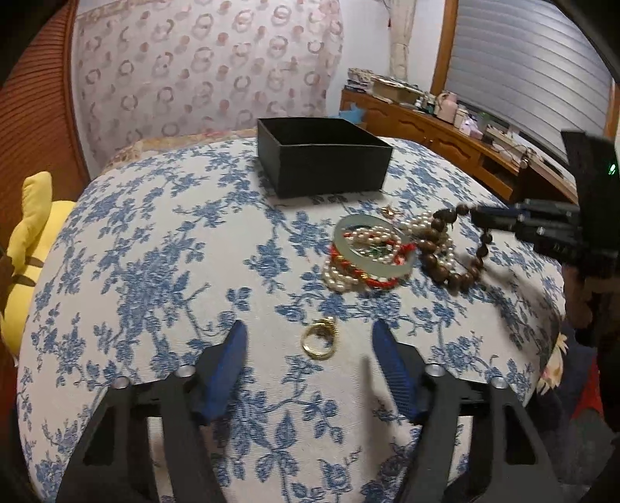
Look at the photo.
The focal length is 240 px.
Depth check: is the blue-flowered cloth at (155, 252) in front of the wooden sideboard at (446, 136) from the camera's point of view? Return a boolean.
true
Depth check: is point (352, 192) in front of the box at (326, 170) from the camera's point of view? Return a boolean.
false
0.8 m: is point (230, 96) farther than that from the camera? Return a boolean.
true
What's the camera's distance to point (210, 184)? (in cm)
24.5 cm from the camera.
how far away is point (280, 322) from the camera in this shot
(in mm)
Maybe 140 mm.
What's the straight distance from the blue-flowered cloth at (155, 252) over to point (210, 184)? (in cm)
Roughly 11.3 cm in a straight line.
